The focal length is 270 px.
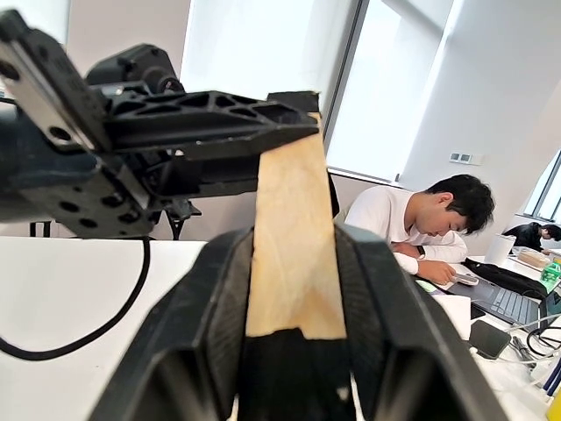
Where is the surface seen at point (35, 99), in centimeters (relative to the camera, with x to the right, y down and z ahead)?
(-7.6, -3.7, 8.0)

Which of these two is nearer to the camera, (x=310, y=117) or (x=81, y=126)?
(x=81, y=126)

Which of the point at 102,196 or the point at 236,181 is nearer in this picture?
the point at 102,196

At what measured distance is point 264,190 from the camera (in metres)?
0.099

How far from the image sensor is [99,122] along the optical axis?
0.317 feet

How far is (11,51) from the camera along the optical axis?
0.228ft

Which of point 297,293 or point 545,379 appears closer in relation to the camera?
point 297,293

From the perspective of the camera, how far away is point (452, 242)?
1220mm

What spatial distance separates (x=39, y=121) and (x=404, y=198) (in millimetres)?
1150

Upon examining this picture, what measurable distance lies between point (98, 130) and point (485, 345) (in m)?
0.781

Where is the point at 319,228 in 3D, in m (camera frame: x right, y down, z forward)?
(0.012, 0.002, 0.091)

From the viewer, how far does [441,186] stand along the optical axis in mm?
1043

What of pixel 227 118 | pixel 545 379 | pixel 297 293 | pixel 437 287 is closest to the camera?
pixel 297 293

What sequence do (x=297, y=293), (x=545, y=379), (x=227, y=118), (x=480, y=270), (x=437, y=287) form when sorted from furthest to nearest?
(x=480, y=270), (x=437, y=287), (x=545, y=379), (x=227, y=118), (x=297, y=293)

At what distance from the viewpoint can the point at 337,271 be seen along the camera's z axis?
8.4 cm

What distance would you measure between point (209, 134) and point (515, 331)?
93.8 centimetres

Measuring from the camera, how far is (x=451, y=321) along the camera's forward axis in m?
0.057

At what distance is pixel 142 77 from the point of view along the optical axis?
13.2 cm

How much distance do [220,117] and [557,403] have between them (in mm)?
651

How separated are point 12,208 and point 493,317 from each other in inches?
39.96

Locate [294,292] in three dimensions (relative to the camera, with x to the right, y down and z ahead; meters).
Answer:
(0.003, 0.021, 0.080)

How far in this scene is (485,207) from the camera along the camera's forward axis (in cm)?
95.6

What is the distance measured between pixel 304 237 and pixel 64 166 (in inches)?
3.33
